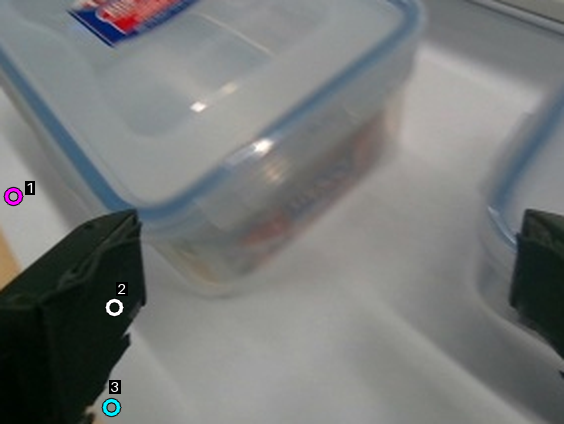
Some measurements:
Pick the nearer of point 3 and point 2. Closer: point 2
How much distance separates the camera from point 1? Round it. Its depth is about 0.23 metres.
